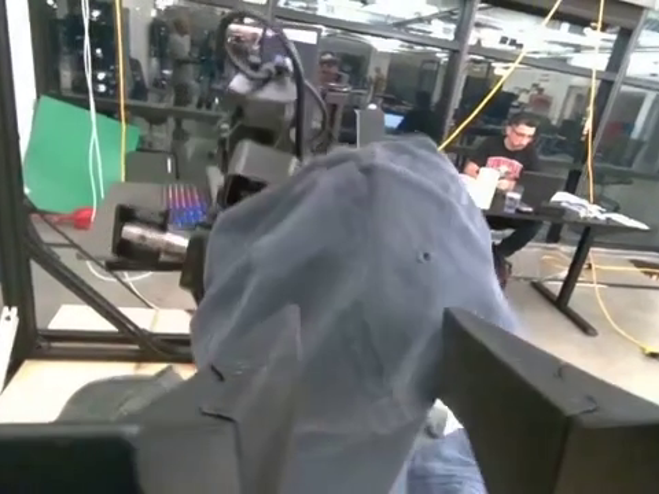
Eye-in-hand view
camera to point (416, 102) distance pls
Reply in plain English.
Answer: Roughly 3.65m from the viewpoint.
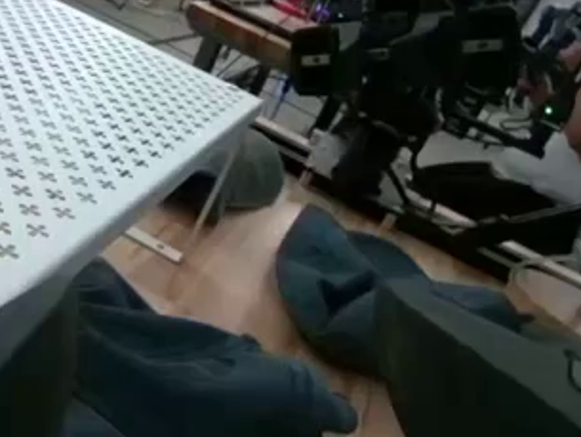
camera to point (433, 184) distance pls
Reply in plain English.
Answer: Roughly 0.87m from the viewpoint.
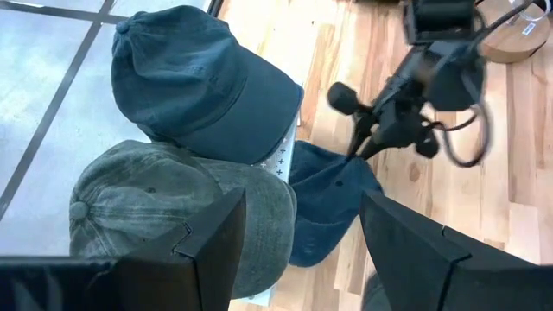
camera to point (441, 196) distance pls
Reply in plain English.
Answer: Roughly 0.49m from the viewpoint.
